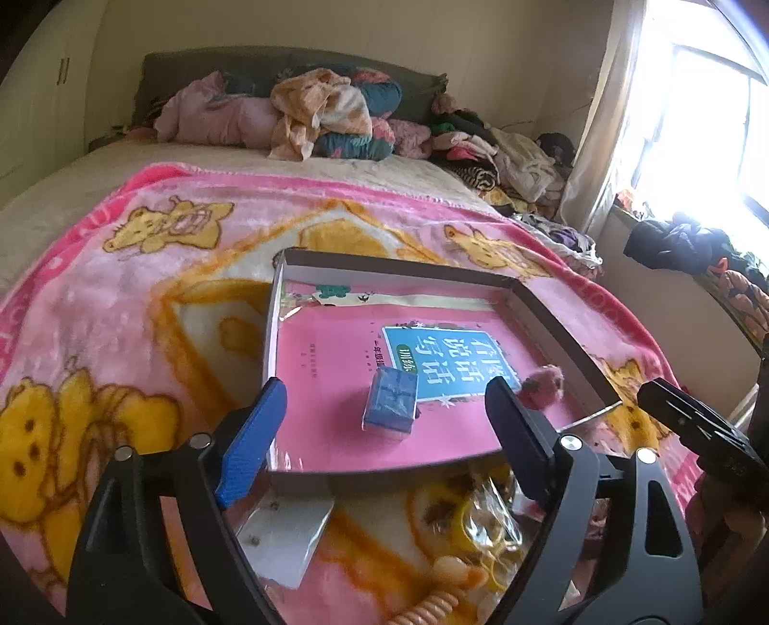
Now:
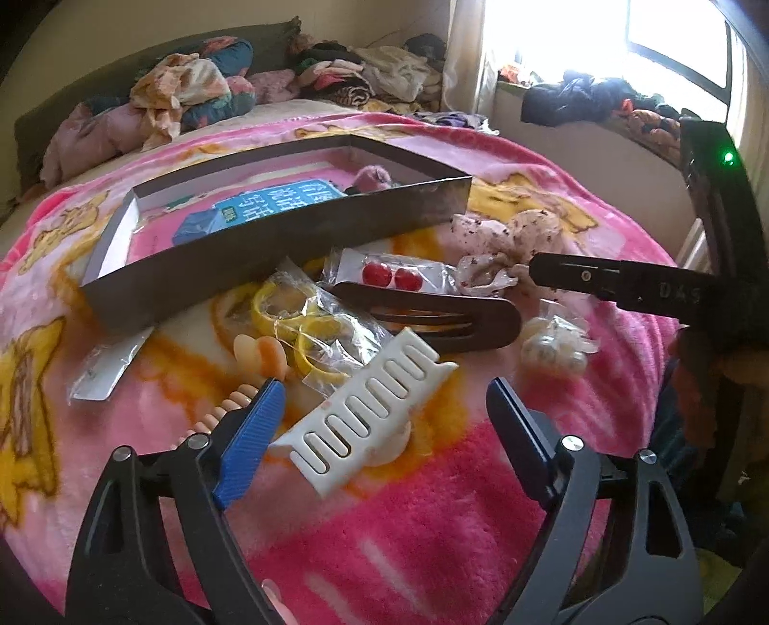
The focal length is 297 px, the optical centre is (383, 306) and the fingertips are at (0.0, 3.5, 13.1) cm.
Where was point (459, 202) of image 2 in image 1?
[604, 418]
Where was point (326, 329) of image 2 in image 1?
[511, 555]
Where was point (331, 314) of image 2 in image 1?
[517, 544]
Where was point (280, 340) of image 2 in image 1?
[483, 566]
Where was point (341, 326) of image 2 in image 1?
[519, 553]
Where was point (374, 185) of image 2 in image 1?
[553, 393]
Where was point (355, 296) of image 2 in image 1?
[533, 528]
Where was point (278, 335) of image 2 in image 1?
[481, 561]
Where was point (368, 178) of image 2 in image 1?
[551, 382]
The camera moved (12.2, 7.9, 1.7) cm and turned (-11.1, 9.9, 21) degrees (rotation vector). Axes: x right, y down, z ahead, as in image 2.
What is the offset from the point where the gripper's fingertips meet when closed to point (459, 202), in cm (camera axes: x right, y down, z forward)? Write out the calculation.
In image 1: (604, 418)
Lens distortion: too large to triangulate
Depth ≈ 23.9 cm
Right of the camera ≈ 6.5 cm
Down from the camera ≈ -8.9 cm
Offset = (right, down, depth) - fingertips = (6.5, -8.9, 23.9) - (0.0, 3.5, 13.1) = (6.5, -12.4, 10.8) cm
Is that point where the fingertips would close? no
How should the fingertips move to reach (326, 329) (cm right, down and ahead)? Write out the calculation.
In image 1: (511, 555)
Lens distortion: too large to triangulate
Depth ≈ 13.8 cm
Right of the camera = (x - centre x) · depth / focal length = (326 - 383) · 13.8 / 297 = -2.6 cm
Down from the camera = (y - centre y) · depth / focal length = (329 - 306) · 13.8 / 297 = 1.1 cm
Offset = (right, down, depth) - fingertips = (-2.6, 1.1, 13.8) - (0.0, 3.5, 13.1) = (-2.6, -2.4, 0.7) cm
Is that point where the fingertips would close? no
